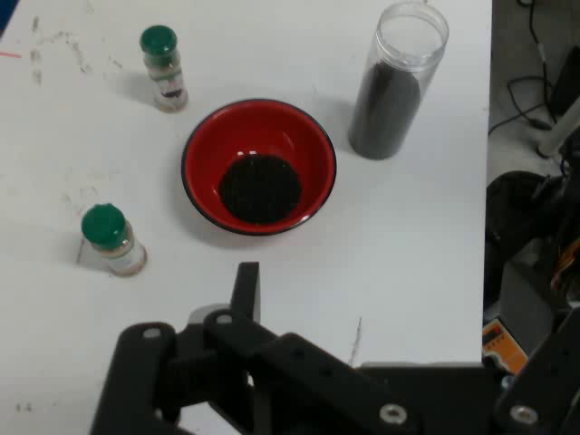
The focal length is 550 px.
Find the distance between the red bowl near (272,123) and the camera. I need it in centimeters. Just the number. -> 59.1
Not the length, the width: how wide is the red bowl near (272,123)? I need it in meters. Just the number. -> 0.154
